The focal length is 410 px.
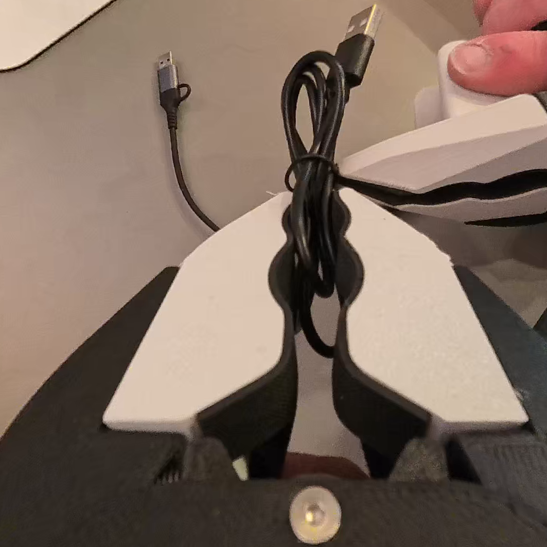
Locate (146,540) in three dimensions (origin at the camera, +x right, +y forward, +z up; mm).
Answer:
(-14, 53, -29)

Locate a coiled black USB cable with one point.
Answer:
[313,118]

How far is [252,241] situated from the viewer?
0.103 m

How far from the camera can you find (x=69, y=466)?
0.065 metres

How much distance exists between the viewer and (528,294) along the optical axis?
31.1 cm

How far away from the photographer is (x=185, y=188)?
29.3cm

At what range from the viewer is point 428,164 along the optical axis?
0.123 meters

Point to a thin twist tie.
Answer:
[312, 158]

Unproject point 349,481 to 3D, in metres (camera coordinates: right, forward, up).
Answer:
(0.010, 0.054, -0.025)

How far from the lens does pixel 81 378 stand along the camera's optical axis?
0.076 m

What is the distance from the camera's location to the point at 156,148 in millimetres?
302

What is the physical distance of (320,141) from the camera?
12.2 centimetres
